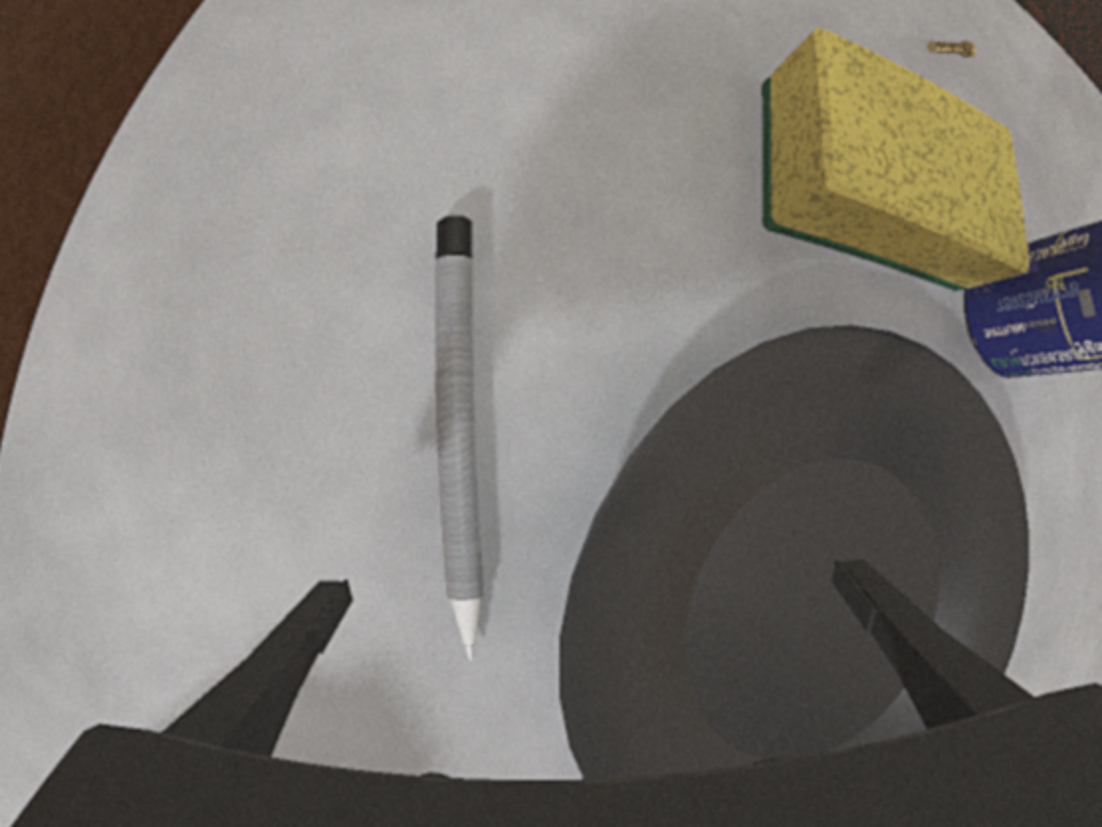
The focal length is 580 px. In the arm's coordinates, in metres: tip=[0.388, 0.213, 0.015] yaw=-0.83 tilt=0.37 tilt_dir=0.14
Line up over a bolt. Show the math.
Bolt: at (948, 48)
Spot straight below the gripper: (559, 551)
Gap right in the picture ≈ 0.190 m
Gap up in the picture ≈ 0.210 m
Picture right, in the arm's axes = (cos(yaw), sin(yaw)) = (cos(-0.83), sin(-0.83)) = (0.675, -0.738)
Picture up, in the arm's axes = (-sin(yaw), cos(yaw)) = (0.738, 0.675)
Move = gap right × picture right + gap up × picture up = 0.190 × (0.675, -0.738) + 0.210 × (0.738, 0.675) = (0.283, 0.002) m
Goal = tip + move = (0.388, 0.213) + (0.283, 0.002) = (0.671, 0.215) m
Distance to move = √(0.283² + 0.002²) = 0.283 m
Lined up before moving (within 0.02 m)? 0.283 ≥ 0.02, so no
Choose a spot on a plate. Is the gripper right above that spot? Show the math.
Plate: at (756, 542)
Spot straight below the gripper: (559, 551)
Gap right in the picture ≈ 0.060 m
Gap up in the picture ≈ -0.002 m
Picture right, in the arm's axes = (cos(yaw), sin(yaw)) = (cos(-0.83), sin(-0.83)) = (0.675, -0.738)
Picture up, in the arm's axes = (-sin(yaw), cos(yaw)) = (0.738, 0.675)
Move = gap right × picture right + gap up × picture up = 0.060 × (0.675, -0.738) + (-0.002) × (0.738, 0.675) = (0.039, -0.046) m
Goal = tip + move = (0.388, 0.213) + (0.039, -0.046) = (0.427, 0.167) m
Distance to move = √(0.039² + (-0.046)²) = 0.060 m
Lined up (within 0.02 m)? 0.060 ≥ 0.02, so no
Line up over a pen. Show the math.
Pen: at (456, 423)
Spot straight below the gripper: (559, 551)
Gap right in the picture ≈ -0.026 m
Gap up in the picture ≈ 0.036 m
Picture right, in the arm's axes = (cos(yaw), sin(yaw)) = (cos(-0.83), sin(-0.83)) = (0.675, -0.738)
Picture up, in the arm's axes = (-sin(yaw), cos(yaw)) = (0.738, 0.675)
Move = gap right × picture right + gap up × picture up = -0.026 × (0.675, -0.738) + 0.036 × (0.738, 0.675) = (0.009, 0.043) m
Goal = tip + move = (0.388, 0.213) + (0.009, 0.043) = (0.397, 0.256) m
Distance to move = √(0.009² + 0.043²) = 0.044 m
Lined up before moving (within 0.02 m)? 0.044 ≥ 0.02, so no
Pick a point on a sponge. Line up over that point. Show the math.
Sponge: at (888, 167)
Spot straight below the gripper: (559, 551)
Gap right in the picture ≈ 0.094 m
Gap up in the picture ≈ 0.108 m
Picture right, in the arm's axes = (cos(yaw), sin(yaw)) = (cos(-0.83), sin(-0.83)) = (0.675, -0.738)
Picture up, in the arm's axes = (-sin(yaw), cos(yaw)) = (0.738, 0.675)
Move = gap right × picture right + gap up × picture up = 0.094 × (0.675, -0.738) + 0.108 × (0.738, 0.675) = (0.143, 0.004) m
Goal = tip + move = (0.388, 0.213) + (0.143, 0.004) = (0.531, 0.217) m
Distance to move = √(0.143² + 0.004²) = 0.143 m
Lined up before moving (within 0.02 m)? 0.143 ≥ 0.02, so no
